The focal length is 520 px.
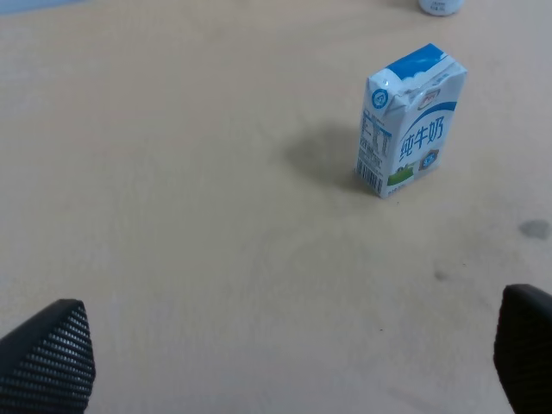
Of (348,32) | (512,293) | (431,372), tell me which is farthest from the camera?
(348,32)

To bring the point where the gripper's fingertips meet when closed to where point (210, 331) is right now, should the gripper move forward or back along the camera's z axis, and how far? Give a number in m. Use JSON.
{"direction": "forward", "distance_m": 0.265}

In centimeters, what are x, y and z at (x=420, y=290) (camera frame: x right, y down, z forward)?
(10.7, 6.2, 39.9)

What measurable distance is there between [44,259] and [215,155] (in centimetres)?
16.6

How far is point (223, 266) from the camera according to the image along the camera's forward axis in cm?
41.5

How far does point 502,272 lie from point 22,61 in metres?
0.509

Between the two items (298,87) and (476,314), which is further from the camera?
(298,87)

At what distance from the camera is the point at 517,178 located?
0.455 meters

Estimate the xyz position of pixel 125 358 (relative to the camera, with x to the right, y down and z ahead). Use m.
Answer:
(-0.108, 0.106, 0.375)

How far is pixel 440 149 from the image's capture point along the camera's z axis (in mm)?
444

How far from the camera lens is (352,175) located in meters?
0.462

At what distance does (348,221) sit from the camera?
1.428 feet

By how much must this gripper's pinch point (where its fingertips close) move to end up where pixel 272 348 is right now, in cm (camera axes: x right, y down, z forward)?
(-0.8, 7.2, 25.6)

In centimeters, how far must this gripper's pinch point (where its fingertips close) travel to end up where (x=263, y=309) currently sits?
27.8

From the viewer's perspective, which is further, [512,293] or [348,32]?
[348,32]

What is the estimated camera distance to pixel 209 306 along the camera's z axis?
1.298 ft

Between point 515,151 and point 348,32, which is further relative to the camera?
point 348,32

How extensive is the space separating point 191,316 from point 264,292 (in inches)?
2.25

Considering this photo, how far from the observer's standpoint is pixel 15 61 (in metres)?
0.559

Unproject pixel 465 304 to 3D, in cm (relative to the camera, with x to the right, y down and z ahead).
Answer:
(13.8, 7.1, 39.1)

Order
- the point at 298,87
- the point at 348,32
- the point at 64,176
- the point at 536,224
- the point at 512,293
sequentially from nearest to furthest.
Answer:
1. the point at 512,293
2. the point at 536,224
3. the point at 64,176
4. the point at 298,87
5. the point at 348,32

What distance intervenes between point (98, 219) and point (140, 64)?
0.193 m

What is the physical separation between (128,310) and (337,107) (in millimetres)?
268

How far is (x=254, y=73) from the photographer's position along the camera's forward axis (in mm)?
539

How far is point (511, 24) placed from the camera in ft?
1.878

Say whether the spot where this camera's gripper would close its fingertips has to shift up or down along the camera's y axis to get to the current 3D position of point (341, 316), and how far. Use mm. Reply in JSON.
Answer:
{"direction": "down", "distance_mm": 52}

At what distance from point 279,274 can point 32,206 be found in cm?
22.1
